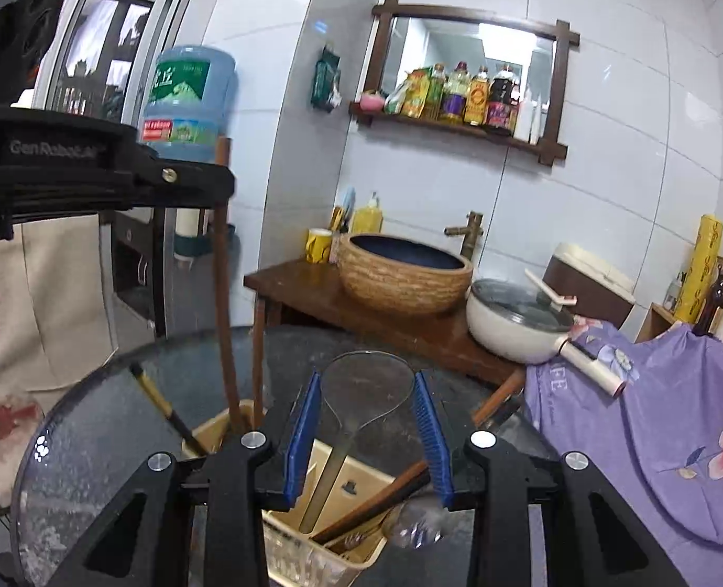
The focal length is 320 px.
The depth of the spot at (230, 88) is 83.2 cm.
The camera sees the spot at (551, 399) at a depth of 59.9 cm.
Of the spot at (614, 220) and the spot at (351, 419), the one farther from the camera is the spot at (614, 220).
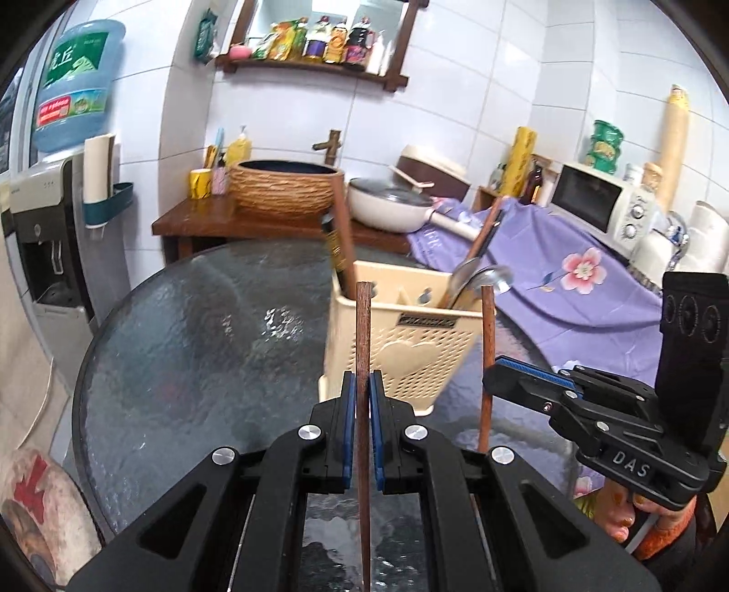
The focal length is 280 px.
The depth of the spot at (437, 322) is 22.3 cm.
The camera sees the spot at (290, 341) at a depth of 37.7 cm.
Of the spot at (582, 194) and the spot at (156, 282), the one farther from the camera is the spot at (582, 194).
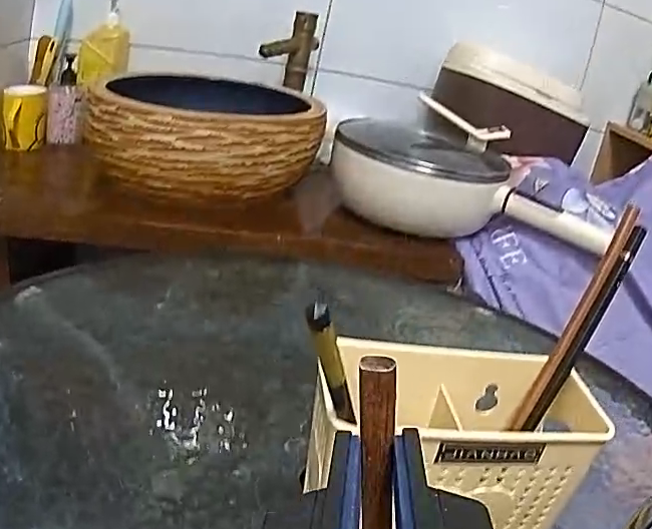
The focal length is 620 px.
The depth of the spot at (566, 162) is 110.8 cm.
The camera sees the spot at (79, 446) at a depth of 41.2 cm.
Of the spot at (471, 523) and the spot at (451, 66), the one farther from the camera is the spot at (451, 66).
